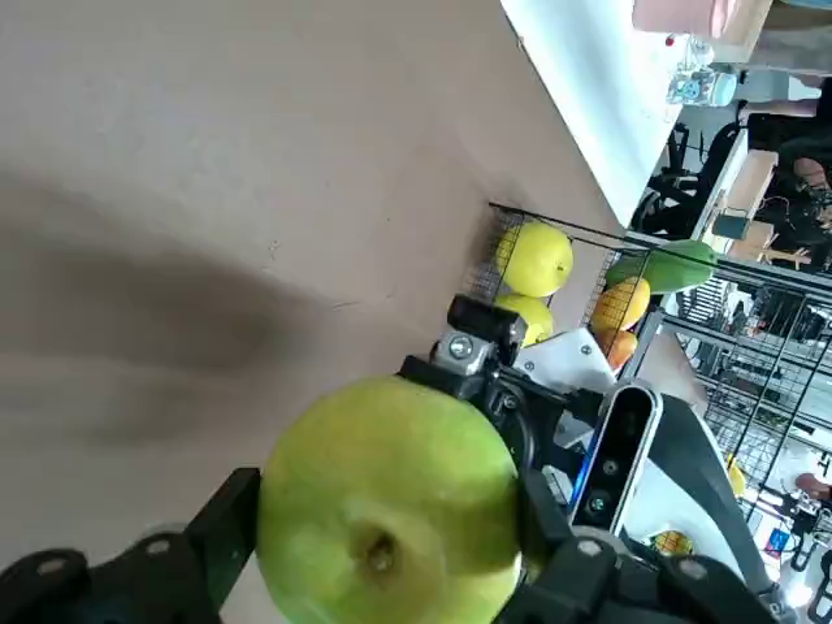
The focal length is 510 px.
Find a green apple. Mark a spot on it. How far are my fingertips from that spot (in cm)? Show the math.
Where the fingertips would meet: at (391, 482), depth ≈ 15.6 cm
Green apple: at (388, 525), depth ≈ 12.5 cm
Ahead = object depth - fingertip depth = 12.5 - 15.6 = -3.1 cm
Right of the fingertips ≈ 0.1 cm
Down from the fingertips ≈ 0.1 cm
Total distance = √(ahead² + right² + down²) = √((-3.1)² + 0.1² + 0.1²) = 3.1 cm
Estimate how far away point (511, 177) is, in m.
0.767
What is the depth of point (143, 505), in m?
0.481
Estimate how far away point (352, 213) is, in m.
0.556
